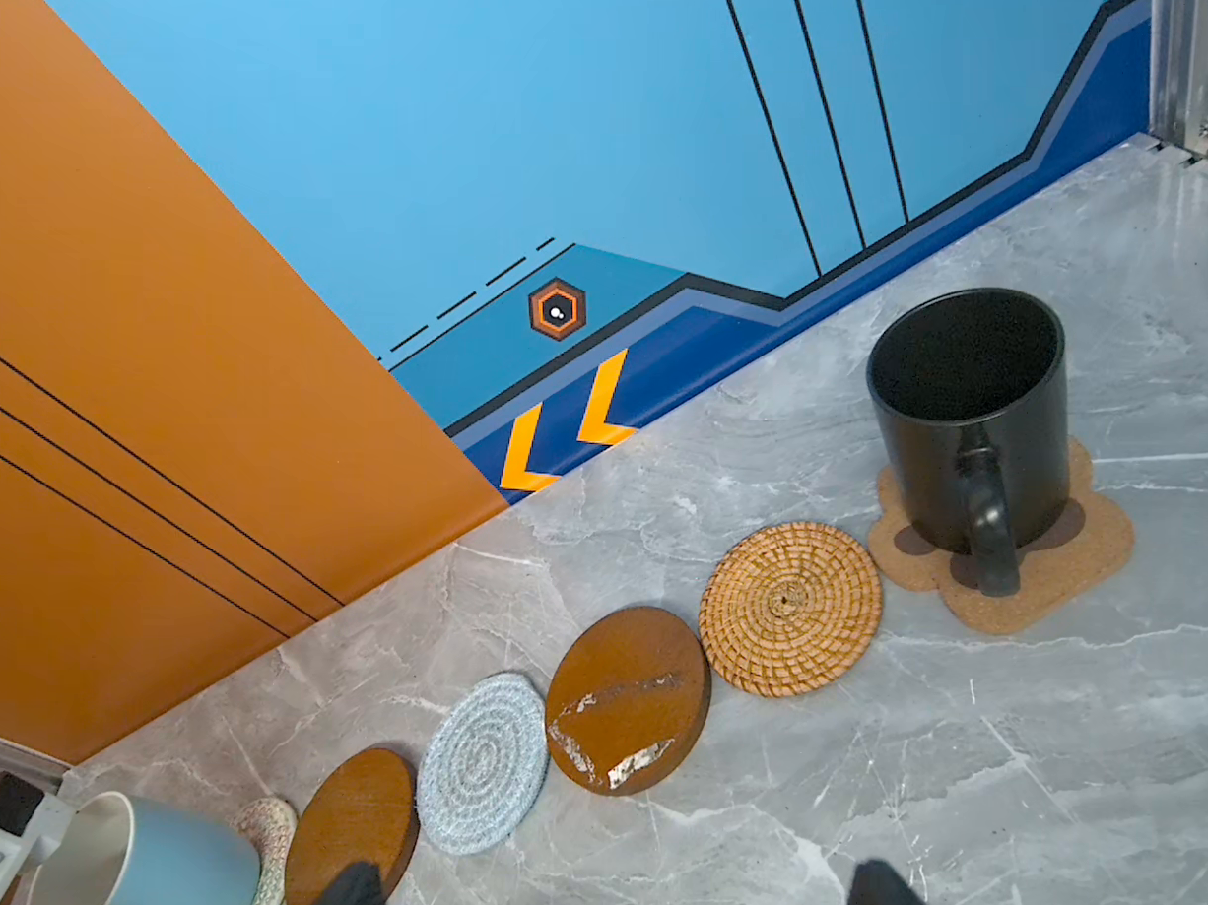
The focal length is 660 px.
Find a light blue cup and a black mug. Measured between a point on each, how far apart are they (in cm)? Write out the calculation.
Light blue cup: pixel (151, 877), depth ~ 39.7 cm
Black mug: pixel (966, 373), depth ~ 34.1 cm
Difference in the image plane ~ 53.4 cm
Depth difference = 39.7 - 34.1 = 5.6 cm
Distance = sqrt(difference in the image plane**2 + depth difference**2) = sqrt(53.4**2 + 5.6**2) = 53.7 cm
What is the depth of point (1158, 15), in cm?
44.2
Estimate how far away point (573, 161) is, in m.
0.443
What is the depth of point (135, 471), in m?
0.528
